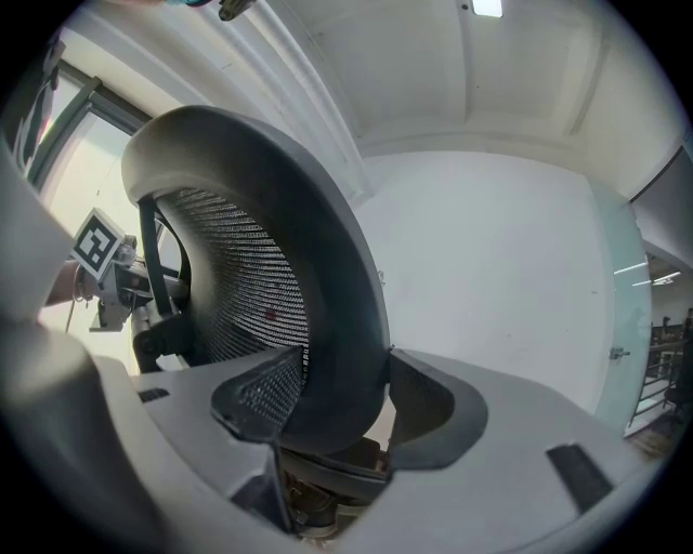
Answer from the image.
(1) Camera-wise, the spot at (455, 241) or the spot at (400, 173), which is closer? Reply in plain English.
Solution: the spot at (455, 241)
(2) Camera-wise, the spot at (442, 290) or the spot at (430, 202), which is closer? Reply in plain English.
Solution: the spot at (442, 290)
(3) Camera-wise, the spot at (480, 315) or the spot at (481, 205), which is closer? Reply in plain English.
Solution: the spot at (480, 315)
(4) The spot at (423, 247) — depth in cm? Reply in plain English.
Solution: About 98.7 cm.
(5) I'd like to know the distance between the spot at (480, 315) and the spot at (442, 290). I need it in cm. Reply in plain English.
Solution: It's about 26.2 cm.
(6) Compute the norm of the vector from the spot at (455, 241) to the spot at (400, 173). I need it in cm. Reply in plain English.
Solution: roughly 74.0 cm
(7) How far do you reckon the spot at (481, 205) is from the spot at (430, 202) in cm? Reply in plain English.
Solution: Close to 35.5 cm.
